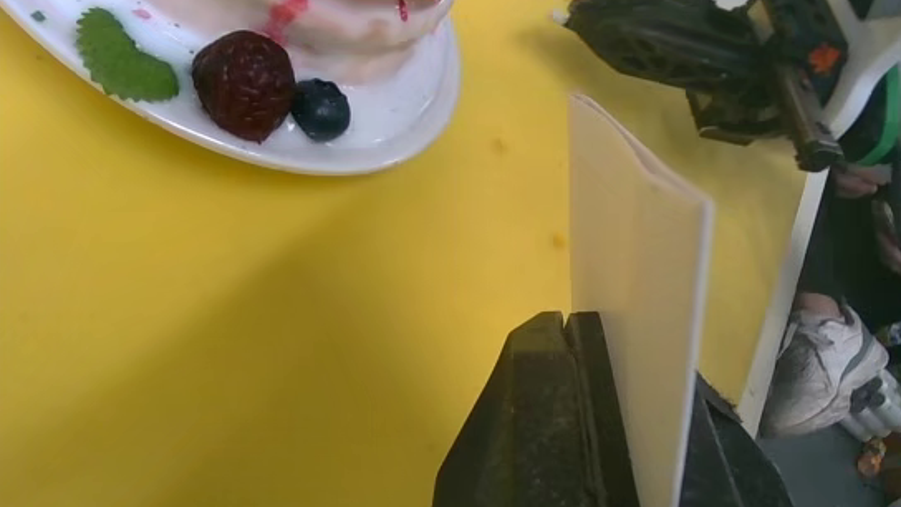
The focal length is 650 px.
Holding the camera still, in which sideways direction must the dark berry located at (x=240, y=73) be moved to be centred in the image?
right
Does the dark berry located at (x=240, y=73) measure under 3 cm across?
yes
